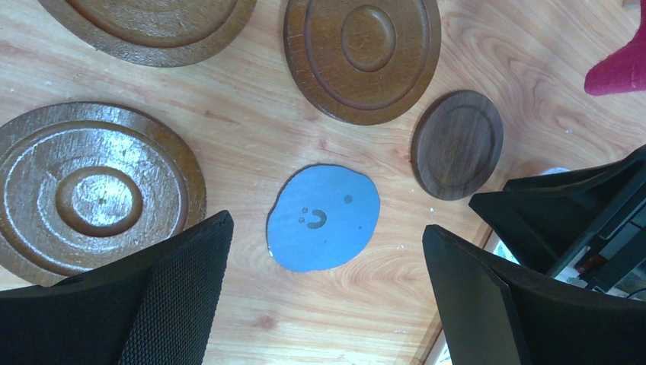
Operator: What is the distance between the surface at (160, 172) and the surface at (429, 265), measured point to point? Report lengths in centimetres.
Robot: ~15.2 centimetres
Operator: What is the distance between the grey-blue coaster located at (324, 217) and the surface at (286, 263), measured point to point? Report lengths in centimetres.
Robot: ~4.3 centimetres
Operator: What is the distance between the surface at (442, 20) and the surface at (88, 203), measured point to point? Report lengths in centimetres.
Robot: ~25.6 centimetres
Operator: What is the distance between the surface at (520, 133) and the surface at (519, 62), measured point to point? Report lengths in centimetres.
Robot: ~6.1 centimetres
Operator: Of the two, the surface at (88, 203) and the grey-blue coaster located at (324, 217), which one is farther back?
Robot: The grey-blue coaster located at (324, 217), by depth.
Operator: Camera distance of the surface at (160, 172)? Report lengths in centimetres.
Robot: 18.6 centimetres.
